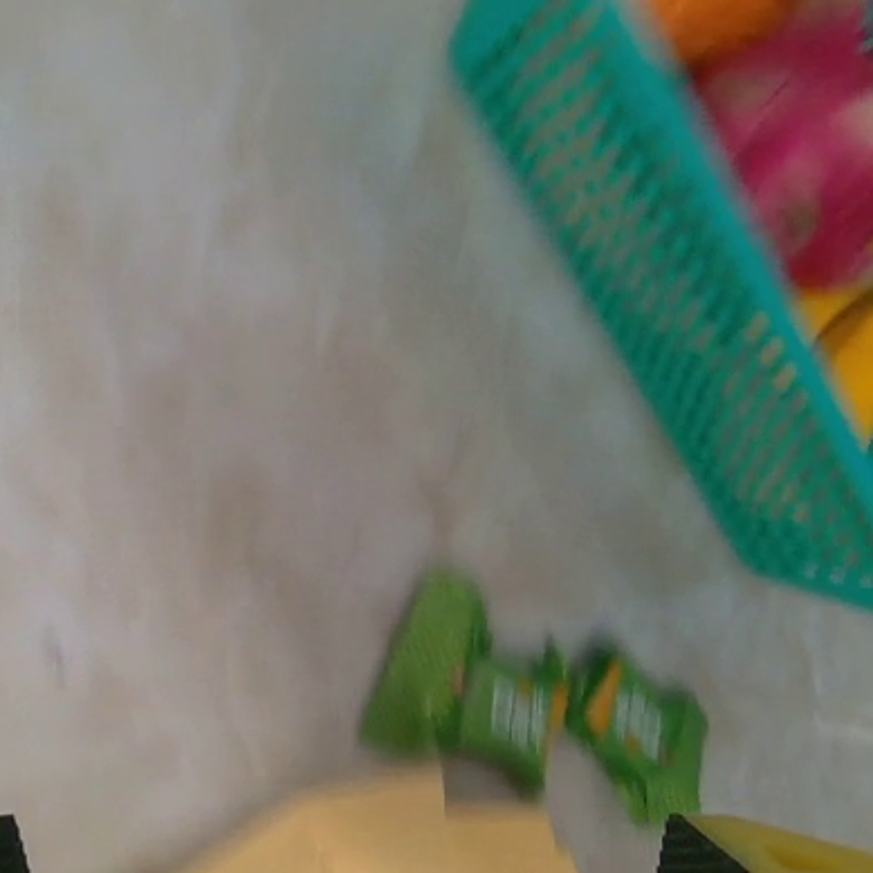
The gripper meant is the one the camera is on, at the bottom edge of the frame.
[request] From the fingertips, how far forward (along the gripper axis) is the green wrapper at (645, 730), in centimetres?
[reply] 21.6 cm in the pointing direction.
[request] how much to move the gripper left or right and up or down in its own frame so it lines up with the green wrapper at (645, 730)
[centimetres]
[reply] The alignment correction needed for the green wrapper at (645, 730) in the gripper's frame is 12.4 cm to the right and 15.8 cm down.
